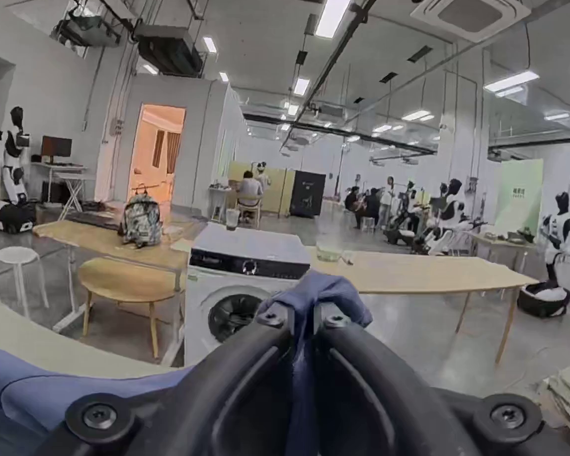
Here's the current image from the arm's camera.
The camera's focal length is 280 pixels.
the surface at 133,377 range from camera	29.2 in
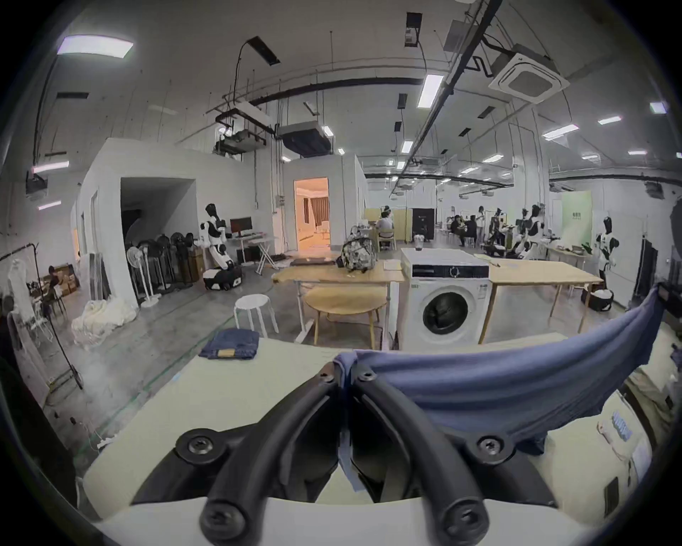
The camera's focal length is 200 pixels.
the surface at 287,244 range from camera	251.8 in
